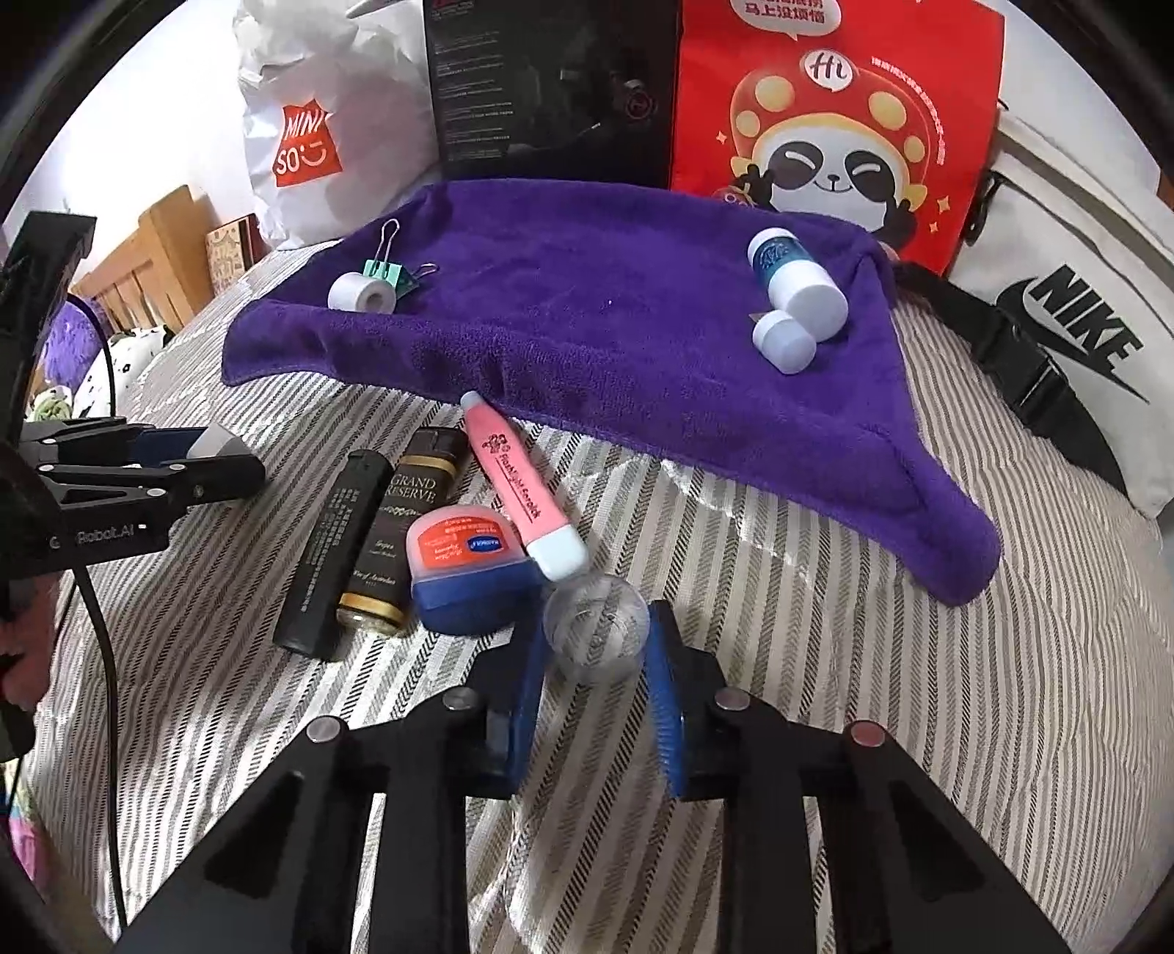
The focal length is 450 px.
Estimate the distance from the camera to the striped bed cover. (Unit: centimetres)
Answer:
It's roughly 9 cm from the lens.
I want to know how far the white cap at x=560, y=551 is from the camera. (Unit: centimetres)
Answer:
That's 13 cm.
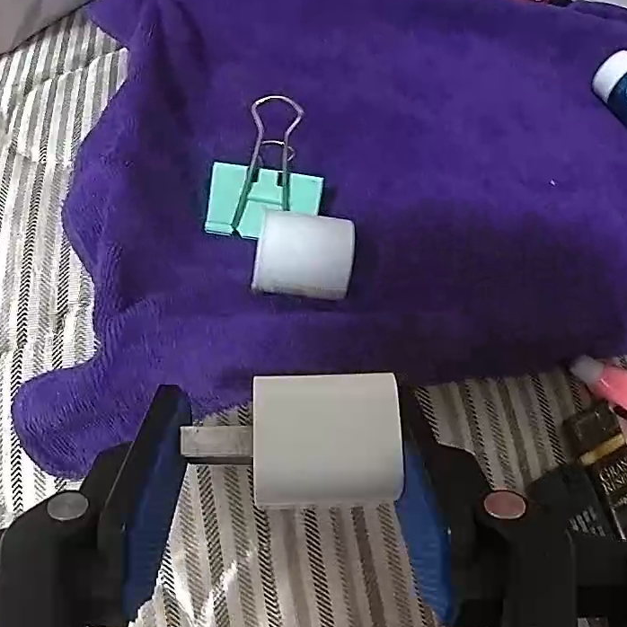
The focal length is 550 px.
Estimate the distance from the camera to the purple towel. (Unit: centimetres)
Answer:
It's roughly 23 cm from the lens.
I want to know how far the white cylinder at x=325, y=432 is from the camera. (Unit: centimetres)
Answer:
That's 10 cm.
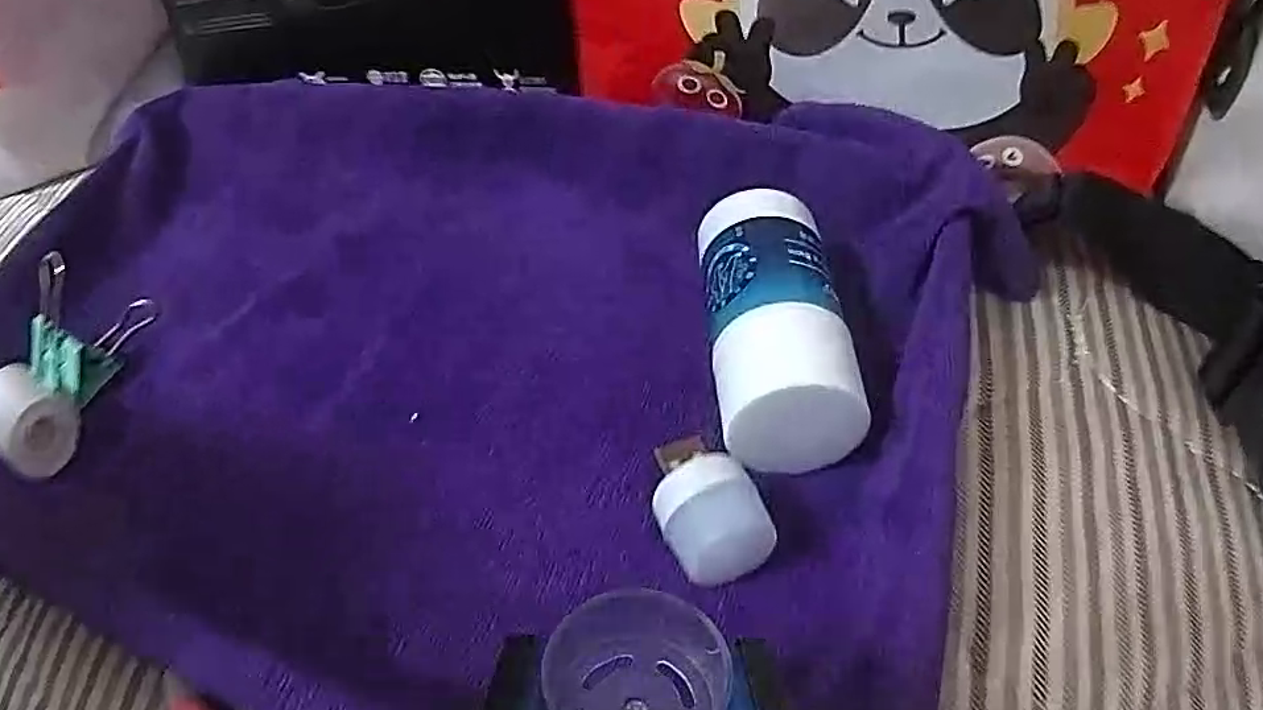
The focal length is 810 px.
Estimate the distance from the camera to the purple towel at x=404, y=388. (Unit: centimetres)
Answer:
It's roughly 23 cm from the lens.
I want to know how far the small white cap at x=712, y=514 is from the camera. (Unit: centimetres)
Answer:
That's 18 cm.
